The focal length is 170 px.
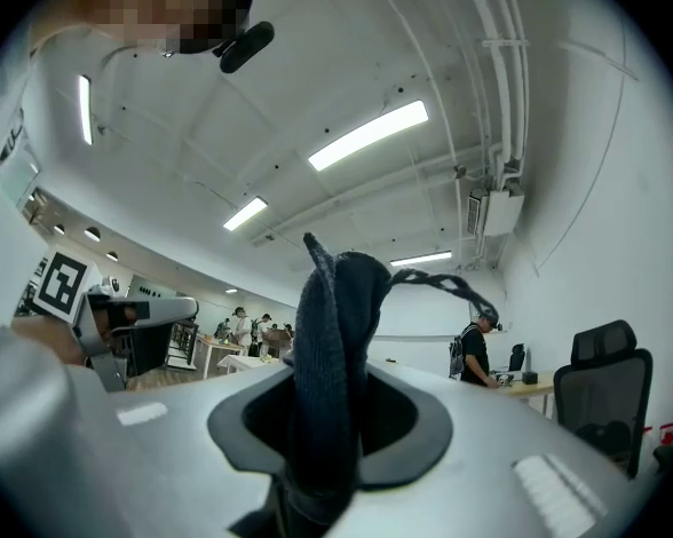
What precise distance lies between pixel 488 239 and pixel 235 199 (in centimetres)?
542.7

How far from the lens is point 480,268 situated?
148.70 inches

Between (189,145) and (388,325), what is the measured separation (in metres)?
6.140

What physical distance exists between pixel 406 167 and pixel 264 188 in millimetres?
2510

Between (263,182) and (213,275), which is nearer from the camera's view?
(263,182)

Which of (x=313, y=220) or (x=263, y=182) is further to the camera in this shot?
(x=313, y=220)

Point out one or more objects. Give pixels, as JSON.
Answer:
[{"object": "cloth", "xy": [333, 322]}]

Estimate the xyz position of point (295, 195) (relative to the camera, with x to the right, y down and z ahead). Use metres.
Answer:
(-0.771, -1.420, 3.104)

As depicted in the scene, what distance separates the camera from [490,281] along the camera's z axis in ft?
11.624

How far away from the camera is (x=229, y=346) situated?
312.1cm

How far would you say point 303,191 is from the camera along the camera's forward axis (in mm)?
3019

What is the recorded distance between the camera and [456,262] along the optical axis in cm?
401.5

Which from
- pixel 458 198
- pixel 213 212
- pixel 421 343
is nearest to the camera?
pixel 458 198

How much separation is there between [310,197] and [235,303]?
5.525 m

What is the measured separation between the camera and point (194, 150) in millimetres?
2122

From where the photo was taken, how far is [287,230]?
384.9cm

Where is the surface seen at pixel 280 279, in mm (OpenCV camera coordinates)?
(-1751, 343, 5259)

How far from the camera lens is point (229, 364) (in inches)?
75.67
